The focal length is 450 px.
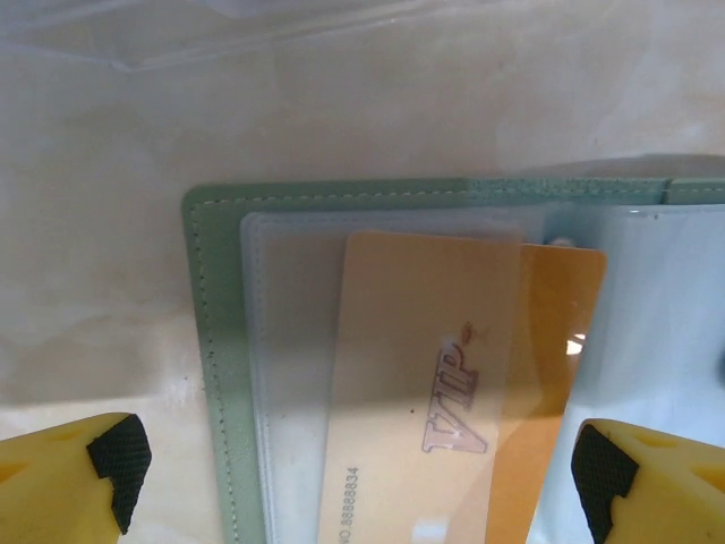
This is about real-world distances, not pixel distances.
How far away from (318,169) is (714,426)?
4.99 inches

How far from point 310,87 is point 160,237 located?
4.4 cm

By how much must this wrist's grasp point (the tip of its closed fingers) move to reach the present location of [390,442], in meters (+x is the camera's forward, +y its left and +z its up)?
(0.013, -0.008, -0.006)

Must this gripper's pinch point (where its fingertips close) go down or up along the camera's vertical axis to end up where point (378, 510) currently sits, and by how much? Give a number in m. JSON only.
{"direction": "down", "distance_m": 0.026}

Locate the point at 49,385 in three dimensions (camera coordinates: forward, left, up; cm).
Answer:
(10.3, 7.2, -2.6)

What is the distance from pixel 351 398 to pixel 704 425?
9.8 cm

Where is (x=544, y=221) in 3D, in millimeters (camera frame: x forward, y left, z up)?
(100, -43, 12)

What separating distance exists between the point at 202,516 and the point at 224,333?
54mm

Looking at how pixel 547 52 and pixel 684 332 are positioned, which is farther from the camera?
pixel 684 332

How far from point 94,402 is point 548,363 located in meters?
0.107

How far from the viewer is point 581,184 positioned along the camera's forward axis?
0.098 metres

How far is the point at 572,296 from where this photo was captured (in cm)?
9.5

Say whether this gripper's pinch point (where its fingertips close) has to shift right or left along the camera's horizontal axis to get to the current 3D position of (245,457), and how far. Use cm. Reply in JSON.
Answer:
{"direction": "left", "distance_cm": 2.9}

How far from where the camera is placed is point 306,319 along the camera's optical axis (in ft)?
0.339

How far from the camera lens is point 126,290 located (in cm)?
9.8

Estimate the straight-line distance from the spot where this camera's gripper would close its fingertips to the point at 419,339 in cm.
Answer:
2.5

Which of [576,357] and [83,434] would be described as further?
[576,357]

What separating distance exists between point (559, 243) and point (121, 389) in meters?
0.108

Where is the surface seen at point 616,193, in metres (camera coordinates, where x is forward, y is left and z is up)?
(0.100, -0.059, 0.019)

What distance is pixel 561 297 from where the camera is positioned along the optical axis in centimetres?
9.5

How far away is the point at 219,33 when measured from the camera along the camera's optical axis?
84 millimetres

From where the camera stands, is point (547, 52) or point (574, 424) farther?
point (574, 424)

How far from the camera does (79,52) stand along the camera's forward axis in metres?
0.083

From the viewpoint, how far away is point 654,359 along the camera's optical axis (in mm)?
112

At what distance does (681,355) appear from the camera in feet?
0.369
